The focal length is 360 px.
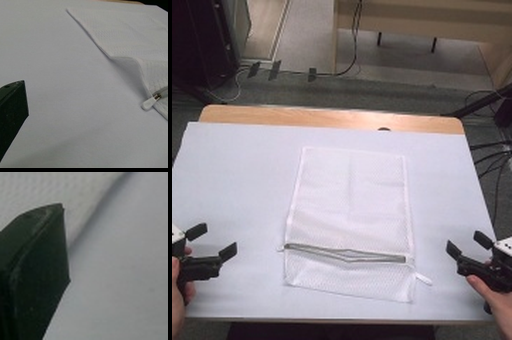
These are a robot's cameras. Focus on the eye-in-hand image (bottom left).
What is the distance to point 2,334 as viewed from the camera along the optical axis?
76 mm

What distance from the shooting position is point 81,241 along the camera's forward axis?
0.689 ft

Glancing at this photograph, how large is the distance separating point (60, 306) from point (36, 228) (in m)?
0.104

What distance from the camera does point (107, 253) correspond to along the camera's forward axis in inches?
7.79

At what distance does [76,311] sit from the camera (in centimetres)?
18.3

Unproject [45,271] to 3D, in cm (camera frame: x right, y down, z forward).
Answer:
(-0.8, 0.3, 8.9)

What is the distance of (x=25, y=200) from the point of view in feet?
0.817

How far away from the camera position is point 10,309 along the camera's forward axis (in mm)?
75

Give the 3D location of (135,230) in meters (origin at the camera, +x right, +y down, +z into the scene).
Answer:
(0.029, -0.014, 0.202)

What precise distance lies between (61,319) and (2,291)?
0.366 ft

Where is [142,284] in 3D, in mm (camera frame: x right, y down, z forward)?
(29, 14, 178)

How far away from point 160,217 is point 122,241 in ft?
0.086

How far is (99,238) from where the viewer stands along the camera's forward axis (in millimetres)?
207

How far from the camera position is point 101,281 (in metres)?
0.188

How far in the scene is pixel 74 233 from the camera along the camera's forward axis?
0.216m
